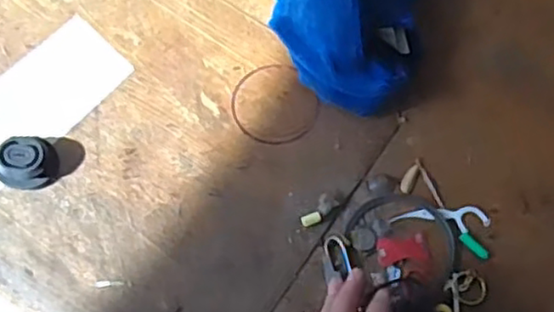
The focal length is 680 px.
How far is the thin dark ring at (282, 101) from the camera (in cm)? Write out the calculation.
Edge pixels: (229, 102), (320, 102)
Actual size ≈ 7.7 cm
Size in pixels = 320 - 229 = 91 px
Depth = focal length · actual size / size in pixels = 680 · 7.7 / 91 = 57.5 cm
